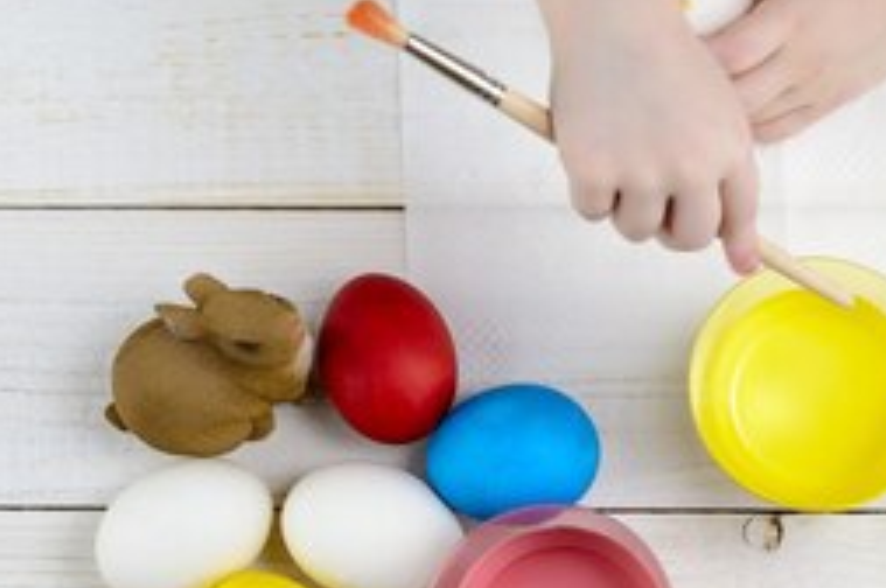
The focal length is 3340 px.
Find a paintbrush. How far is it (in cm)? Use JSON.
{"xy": [541, 120], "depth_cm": 96.9}
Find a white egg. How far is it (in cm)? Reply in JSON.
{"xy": [183, 530], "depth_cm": 105.1}
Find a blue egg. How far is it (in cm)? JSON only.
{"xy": [513, 453], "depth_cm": 104.7}
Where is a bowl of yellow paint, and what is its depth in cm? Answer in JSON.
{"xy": [817, 390], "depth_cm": 107.7}
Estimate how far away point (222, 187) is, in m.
1.096
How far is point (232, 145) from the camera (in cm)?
109.7
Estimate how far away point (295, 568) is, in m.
1.084
